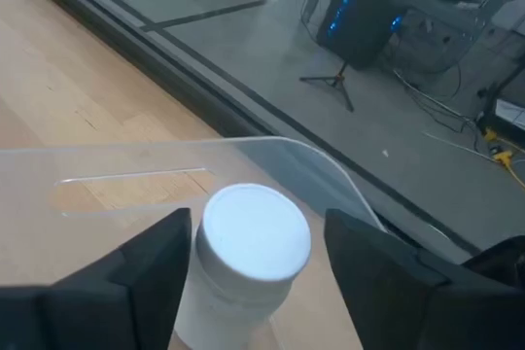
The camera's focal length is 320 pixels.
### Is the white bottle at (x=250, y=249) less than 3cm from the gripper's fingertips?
yes

